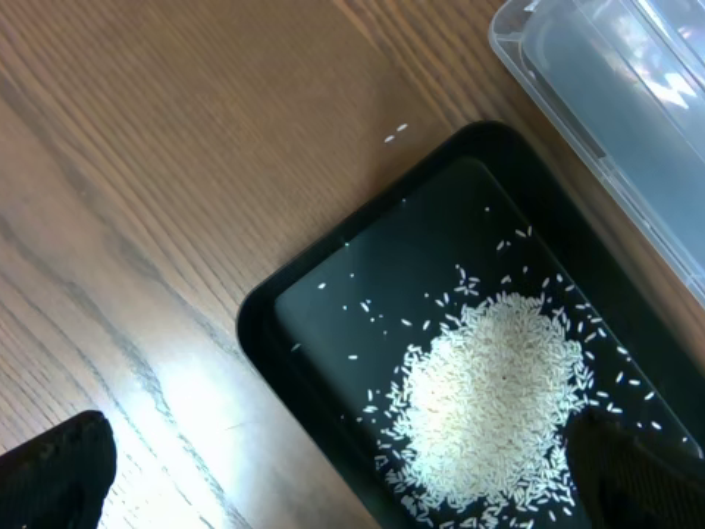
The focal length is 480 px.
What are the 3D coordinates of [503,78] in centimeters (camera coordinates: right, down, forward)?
(9.3, -11.5, 29.8)

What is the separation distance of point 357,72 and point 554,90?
0.401ft

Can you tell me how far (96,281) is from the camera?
280mm

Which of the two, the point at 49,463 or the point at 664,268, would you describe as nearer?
the point at 49,463

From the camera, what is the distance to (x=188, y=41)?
28.7 centimetres

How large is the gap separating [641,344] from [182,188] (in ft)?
0.967

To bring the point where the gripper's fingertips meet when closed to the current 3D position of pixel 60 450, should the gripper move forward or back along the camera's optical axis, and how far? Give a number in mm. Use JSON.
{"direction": "back", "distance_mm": 18}

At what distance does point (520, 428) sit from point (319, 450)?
0.123 metres

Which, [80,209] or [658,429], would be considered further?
[658,429]

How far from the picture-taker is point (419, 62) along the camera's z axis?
0.295 metres

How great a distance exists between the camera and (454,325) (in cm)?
29.0

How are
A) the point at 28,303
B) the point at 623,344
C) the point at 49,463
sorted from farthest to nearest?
the point at 623,344 > the point at 28,303 > the point at 49,463

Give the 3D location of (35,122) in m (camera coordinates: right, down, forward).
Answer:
(-0.192, -0.086, 0.280)

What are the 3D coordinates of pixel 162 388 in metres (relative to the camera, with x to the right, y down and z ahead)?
(-0.114, 0.074, 0.281)

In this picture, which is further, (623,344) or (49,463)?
(623,344)

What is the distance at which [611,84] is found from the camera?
11.76 inches

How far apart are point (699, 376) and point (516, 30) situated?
23.8cm

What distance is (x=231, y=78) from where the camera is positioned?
0.288m

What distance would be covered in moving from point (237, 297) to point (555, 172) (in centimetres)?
21.0

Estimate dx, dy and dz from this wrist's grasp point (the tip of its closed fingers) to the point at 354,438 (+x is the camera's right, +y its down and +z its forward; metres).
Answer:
(0.005, 0.071, 0.191)

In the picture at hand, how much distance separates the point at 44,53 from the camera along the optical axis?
0.922 ft

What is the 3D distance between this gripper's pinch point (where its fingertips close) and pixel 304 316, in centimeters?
19.1

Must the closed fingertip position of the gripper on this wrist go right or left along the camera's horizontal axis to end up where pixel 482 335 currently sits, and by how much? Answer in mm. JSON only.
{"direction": "right", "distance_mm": 83}

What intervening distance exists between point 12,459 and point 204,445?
9.08 inches

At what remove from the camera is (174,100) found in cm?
28.5

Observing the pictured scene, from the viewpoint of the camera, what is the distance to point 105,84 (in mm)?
283

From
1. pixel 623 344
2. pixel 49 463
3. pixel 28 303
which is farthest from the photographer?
pixel 623 344
